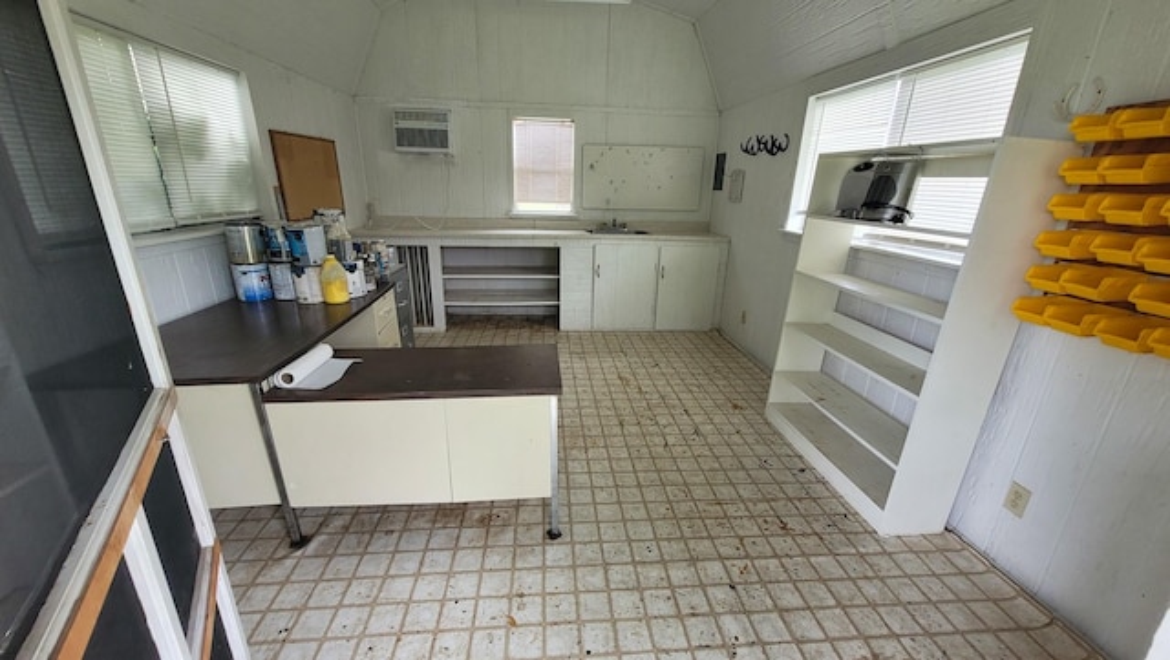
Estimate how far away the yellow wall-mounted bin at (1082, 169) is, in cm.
148.5
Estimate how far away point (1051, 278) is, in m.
1.59
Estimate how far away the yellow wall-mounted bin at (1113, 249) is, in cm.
138.3
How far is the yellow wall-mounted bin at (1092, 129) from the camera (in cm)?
144.2
